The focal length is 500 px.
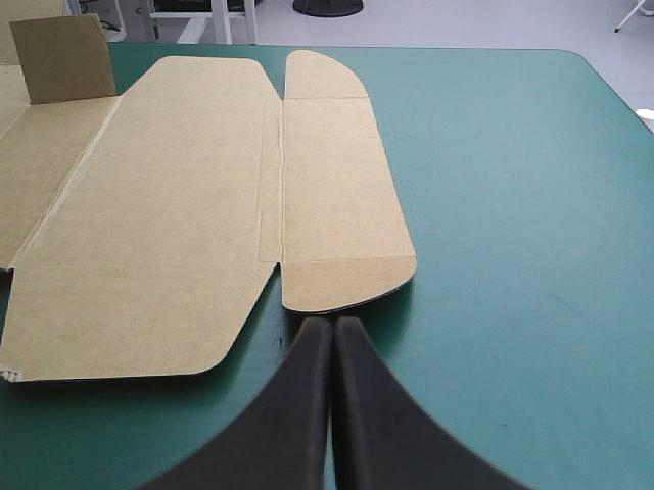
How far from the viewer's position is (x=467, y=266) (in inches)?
14.54

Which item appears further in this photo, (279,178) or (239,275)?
(279,178)

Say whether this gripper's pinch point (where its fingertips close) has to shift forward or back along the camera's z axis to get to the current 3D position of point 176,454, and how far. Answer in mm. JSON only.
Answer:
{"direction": "forward", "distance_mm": 140}

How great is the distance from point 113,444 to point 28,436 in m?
0.047

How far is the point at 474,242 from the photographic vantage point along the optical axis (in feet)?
1.281

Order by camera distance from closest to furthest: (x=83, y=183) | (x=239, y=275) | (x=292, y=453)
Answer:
(x=292, y=453), (x=239, y=275), (x=83, y=183)

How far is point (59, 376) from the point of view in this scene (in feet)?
0.961

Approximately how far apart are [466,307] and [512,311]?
0.030 m

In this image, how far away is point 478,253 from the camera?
1.248 feet

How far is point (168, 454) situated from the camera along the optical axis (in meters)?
0.262

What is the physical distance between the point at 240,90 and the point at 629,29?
8.841ft

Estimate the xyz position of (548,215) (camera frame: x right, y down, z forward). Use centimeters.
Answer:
(18.3, -0.4, 41.8)

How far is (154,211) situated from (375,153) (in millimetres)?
211

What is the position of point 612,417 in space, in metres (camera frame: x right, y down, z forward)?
(0.158, 0.108, 0.280)

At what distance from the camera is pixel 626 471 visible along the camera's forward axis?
0.257 m

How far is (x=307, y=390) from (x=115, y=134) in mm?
487

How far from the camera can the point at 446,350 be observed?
0.312m

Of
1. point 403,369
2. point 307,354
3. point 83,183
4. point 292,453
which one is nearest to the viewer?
point 292,453

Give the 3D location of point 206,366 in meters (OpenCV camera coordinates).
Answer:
(-0.070, 0.086, 0.298)

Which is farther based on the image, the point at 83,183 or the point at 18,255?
the point at 83,183

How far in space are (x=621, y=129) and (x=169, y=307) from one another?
48.3 cm

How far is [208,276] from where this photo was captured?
0.358 metres

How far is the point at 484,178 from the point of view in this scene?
46.0 centimetres

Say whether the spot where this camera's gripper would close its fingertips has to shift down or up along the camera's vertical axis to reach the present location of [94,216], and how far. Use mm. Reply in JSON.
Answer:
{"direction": "up", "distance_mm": 36}

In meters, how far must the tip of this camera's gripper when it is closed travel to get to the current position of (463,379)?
0.201

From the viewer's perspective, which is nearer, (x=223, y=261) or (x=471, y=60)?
(x=223, y=261)

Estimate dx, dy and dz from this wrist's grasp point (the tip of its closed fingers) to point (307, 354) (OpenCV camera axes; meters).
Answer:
(-0.005, -0.006, -0.024)
